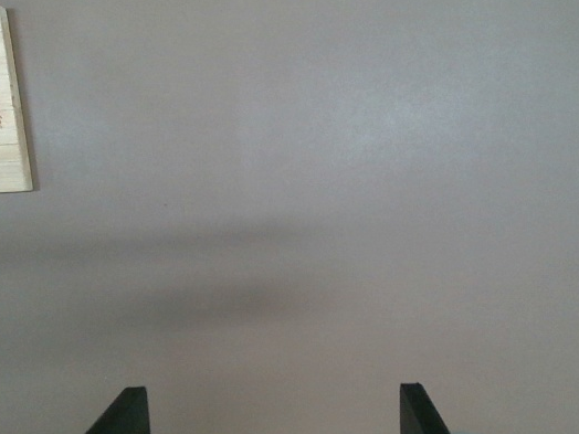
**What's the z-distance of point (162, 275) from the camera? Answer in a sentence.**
From the viewpoint of this photo, point (162, 275) is 60.7 cm away.

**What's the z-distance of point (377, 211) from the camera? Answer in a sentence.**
From the viewpoint of this photo, point (377, 211) is 57.2 cm away.

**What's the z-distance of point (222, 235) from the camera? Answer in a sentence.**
From the viewpoint of this photo, point (222, 235) is 59.3 cm away.

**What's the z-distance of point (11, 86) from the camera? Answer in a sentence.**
From the viewpoint of this photo, point (11, 86) is 56.9 cm away.

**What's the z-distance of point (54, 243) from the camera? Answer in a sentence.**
From the viewpoint of this photo, point (54, 243) is 61.3 cm away.

